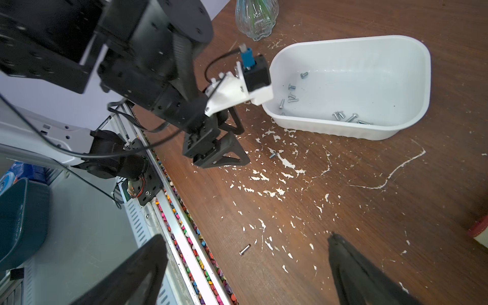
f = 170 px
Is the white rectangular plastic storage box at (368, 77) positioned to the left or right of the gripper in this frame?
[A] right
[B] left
A

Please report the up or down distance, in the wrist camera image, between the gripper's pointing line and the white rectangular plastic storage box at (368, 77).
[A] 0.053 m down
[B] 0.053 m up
B

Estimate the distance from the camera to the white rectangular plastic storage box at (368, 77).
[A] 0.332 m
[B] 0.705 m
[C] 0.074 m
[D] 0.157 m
A

